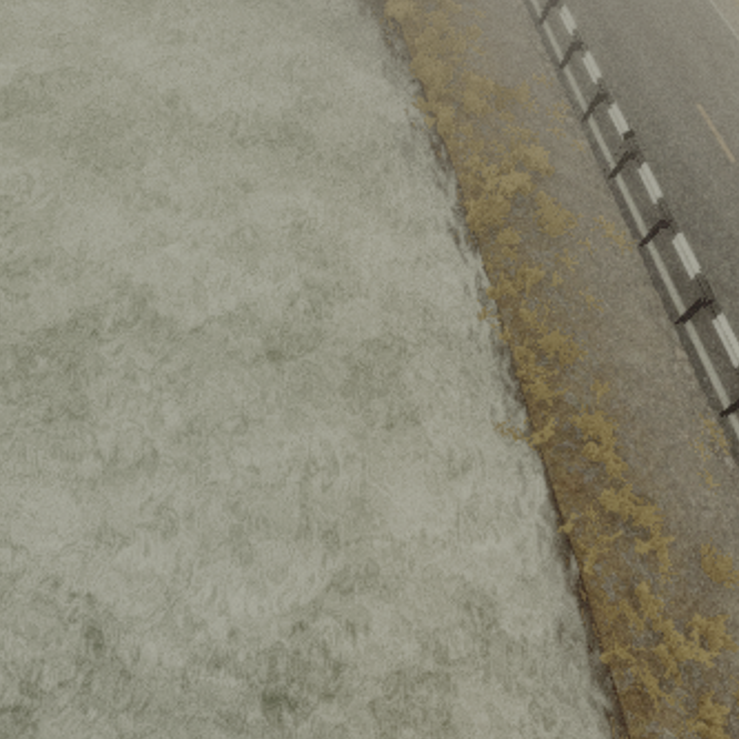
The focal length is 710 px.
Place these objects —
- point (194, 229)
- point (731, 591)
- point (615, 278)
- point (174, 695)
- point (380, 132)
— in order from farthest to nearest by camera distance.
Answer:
point (380, 132) → point (615, 278) → point (194, 229) → point (731, 591) → point (174, 695)

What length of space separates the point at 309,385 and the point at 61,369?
3.85 meters

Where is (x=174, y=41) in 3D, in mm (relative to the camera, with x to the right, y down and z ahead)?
(-4501, -7606, 15589)

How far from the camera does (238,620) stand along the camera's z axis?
10.1m

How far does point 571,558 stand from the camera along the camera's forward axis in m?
11.3

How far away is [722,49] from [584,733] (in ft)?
63.2

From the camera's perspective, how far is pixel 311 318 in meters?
12.7

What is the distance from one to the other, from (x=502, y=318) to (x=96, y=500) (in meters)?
7.45

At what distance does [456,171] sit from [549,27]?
6.98m

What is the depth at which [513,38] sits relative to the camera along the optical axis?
712 inches

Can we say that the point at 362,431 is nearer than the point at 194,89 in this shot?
Yes

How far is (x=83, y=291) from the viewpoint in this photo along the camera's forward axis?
471 inches

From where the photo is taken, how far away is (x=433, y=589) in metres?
10.9

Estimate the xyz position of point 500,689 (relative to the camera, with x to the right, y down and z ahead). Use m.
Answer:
(1.81, 4.26, 10.39)

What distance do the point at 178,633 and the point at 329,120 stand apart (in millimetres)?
10590

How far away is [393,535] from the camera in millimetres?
11127

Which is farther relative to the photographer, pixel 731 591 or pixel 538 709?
pixel 731 591

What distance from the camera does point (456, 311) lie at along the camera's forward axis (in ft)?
43.9

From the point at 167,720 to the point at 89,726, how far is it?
0.87 metres

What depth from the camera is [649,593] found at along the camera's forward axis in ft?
36.2

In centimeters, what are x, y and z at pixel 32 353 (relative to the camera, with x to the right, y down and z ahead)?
(-520, -32, 1124)

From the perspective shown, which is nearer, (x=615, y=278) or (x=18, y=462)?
(x=18, y=462)

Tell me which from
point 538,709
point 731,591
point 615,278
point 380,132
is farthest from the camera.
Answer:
point 380,132
